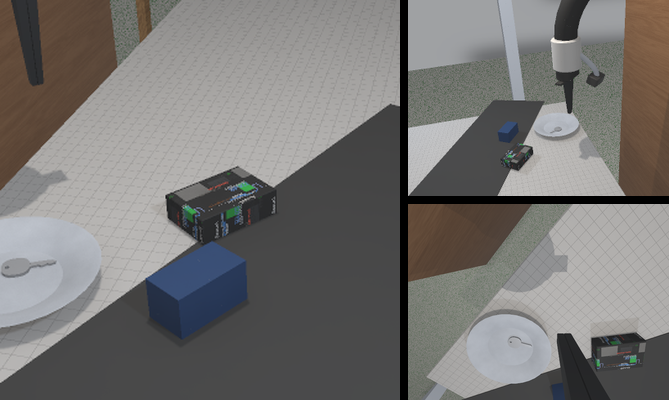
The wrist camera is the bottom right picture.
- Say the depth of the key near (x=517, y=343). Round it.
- 10 inches
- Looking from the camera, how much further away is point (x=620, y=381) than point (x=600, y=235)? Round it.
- 4 inches
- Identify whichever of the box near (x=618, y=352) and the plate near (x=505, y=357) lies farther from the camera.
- the plate
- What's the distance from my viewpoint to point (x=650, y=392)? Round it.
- 12 inches
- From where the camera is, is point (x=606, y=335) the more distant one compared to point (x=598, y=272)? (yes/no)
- yes
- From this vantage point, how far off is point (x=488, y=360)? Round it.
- 11 inches
